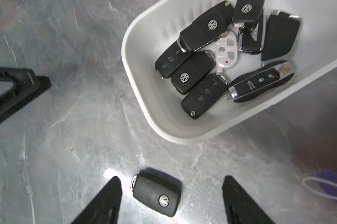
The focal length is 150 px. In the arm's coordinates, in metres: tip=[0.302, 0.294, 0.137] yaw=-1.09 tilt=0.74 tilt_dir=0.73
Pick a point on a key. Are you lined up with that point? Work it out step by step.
Key: pixel (156, 196)
Going straight down, the gripper lands at: (186, 159)
Offset right in the picture ≈ -0.037 m
Offset up in the picture ≈ -0.041 m
Picture right, in the arm's axes = (cos(yaw), sin(yaw)) = (cos(-1.09), sin(-1.09)) = (0.462, -0.887)
Picture up, in the arm's axes = (-sin(yaw), cos(yaw)) = (0.887, 0.462)
Move = offset right × picture right + offset up × picture up = -0.037 × (0.462, -0.887) + (-0.041) × (0.887, 0.462) = (-0.053, 0.014) m
Goal = tip + move = (0.302, 0.294) + (-0.053, 0.014) = (0.249, 0.308) m
Distance to move = √((-0.053)² + 0.014²) = 0.055 m
Lined up (within 0.02 m)? 0.055 ≥ 0.02, so no
